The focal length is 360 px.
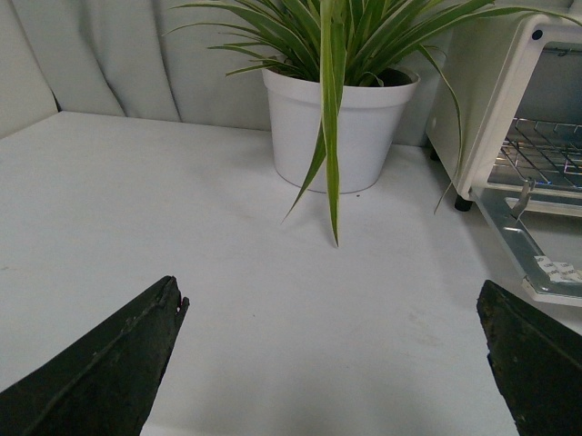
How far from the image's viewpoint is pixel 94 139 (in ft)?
1.713

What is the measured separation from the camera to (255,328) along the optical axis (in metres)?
0.264

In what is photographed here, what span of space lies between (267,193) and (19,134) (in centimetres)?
38.8

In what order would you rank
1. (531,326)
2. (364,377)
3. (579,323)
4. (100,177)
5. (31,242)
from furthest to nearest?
(100,177), (31,242), (579,323), (364,377), (531,326)

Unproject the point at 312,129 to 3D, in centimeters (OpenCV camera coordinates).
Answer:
(2.3, -9.9, 38.1)

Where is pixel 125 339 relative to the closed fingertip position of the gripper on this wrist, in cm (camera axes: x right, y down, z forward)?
(-4.2, 0.2, -2.9)

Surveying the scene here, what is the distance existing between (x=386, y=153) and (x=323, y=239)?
14.8 centimetres

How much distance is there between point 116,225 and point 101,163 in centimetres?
15.1

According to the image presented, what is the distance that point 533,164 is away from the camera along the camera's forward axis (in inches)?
15.07

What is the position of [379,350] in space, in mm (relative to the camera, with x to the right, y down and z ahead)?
(63, 89, 255)

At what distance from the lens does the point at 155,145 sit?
519 mm

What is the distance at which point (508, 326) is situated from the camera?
8.5cm

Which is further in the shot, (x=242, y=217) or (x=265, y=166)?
(x=265, y=166)

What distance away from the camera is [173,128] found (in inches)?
22.74

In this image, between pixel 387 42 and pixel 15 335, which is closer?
pixel 15 335

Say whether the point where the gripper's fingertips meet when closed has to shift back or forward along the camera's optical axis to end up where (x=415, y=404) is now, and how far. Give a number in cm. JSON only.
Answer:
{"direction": "forward", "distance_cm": 12.1}

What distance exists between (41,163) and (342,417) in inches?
18.21

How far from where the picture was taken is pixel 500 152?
357 mm

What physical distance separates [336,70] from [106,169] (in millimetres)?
314

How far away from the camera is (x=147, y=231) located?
0.354 m

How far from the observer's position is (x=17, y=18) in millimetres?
518

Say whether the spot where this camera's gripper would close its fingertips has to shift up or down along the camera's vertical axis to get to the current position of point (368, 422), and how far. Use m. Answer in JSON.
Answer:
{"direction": "down", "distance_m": 0.096}

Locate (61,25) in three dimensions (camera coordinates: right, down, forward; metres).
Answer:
(-0.329, -0.284, 0.516)

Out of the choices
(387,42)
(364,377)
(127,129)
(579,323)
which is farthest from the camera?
(127,129)

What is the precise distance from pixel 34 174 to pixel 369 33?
415mm

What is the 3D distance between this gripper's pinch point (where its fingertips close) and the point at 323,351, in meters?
0.165

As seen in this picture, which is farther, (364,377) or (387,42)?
(387,42)
